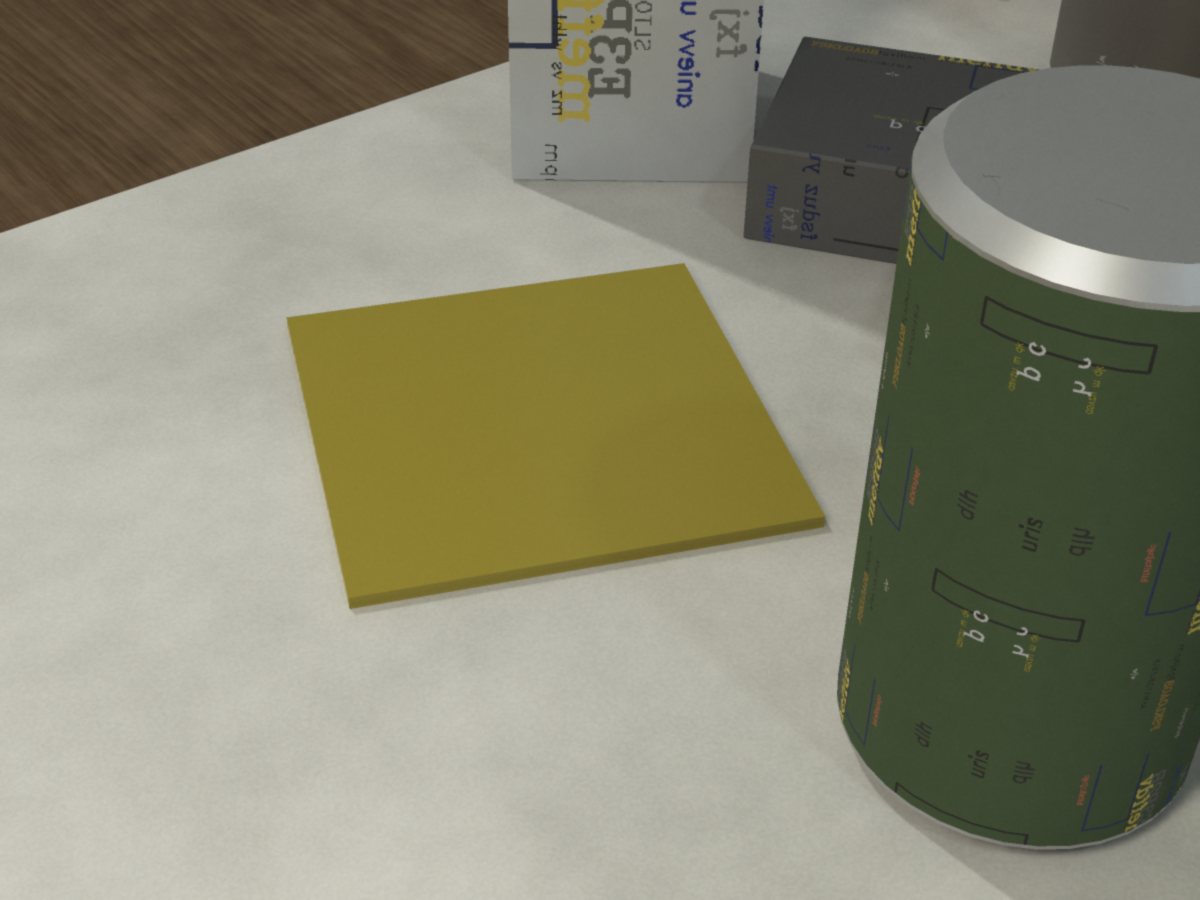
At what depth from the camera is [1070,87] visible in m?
0.268

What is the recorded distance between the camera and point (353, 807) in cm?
31.1

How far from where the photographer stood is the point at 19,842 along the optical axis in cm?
30.4

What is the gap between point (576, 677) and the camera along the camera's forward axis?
33.6 cm

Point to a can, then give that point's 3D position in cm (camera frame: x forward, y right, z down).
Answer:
[1037,467], at (25.1, 6.4, 0.3)

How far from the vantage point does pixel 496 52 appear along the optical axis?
1.983 meters

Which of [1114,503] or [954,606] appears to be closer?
[1114,503]

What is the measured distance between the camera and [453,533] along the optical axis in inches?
14.32

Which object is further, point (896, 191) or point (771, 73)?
point (771, 73)

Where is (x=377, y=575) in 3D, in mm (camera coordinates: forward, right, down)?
(353, -46, 26)

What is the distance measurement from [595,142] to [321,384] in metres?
0.119

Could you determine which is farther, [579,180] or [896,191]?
[579,180]

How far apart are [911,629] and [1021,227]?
0.256 ft

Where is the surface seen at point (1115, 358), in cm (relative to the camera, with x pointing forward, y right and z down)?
(23.5, 7.0, -1.2)

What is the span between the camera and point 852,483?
38.3cm

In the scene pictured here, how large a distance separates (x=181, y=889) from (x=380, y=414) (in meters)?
0.131

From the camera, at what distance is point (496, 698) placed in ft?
1.088

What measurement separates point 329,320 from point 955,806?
0.202 metres
